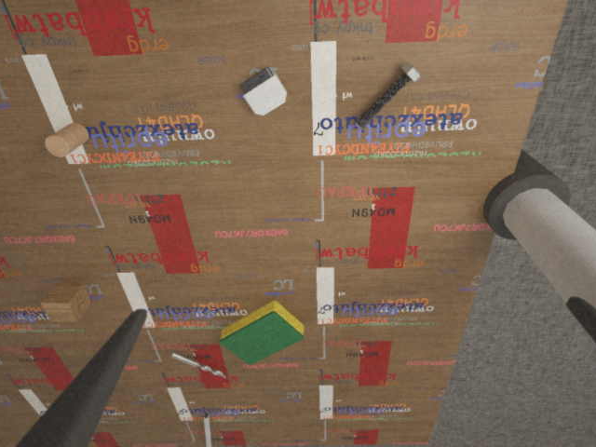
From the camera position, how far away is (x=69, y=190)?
17.26 inches

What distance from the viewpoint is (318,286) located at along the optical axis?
519mm

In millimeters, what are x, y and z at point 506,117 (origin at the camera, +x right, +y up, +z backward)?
(220, 112, -378)

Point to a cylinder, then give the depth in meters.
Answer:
[66,140], 0.364 meters

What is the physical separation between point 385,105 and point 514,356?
173.9 cm

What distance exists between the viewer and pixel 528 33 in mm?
334

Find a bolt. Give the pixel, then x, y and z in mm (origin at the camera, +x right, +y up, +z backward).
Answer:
(388, 94), at (90, 128, -355)

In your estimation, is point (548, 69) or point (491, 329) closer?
point (548, 69)

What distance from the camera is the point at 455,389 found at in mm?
1814

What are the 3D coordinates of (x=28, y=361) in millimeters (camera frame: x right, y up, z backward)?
(-468, -241, -632)

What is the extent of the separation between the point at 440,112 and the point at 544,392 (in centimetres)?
205.8

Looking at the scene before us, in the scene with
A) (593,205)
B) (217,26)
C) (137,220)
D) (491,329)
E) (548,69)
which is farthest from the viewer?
(491,329)

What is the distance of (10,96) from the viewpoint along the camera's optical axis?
0.377m

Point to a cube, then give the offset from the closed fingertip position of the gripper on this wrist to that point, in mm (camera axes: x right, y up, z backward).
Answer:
(66, 302), offset (-329, -85, -401)

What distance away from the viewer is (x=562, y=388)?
5.884 feet

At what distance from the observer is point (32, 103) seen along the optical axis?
1.250 feet

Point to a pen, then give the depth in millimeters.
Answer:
[207, 429], 733 millimeters

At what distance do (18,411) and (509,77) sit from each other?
0.998m

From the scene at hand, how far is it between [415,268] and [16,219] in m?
0.528

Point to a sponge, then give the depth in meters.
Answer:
(262,333), 0.538 meters

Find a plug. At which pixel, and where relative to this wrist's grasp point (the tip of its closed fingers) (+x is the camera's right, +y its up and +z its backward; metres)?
(264, 91), offset (-0.048, 0.153, -0.264)

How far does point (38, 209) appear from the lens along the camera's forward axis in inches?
17.92

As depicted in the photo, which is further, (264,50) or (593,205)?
(593,205)
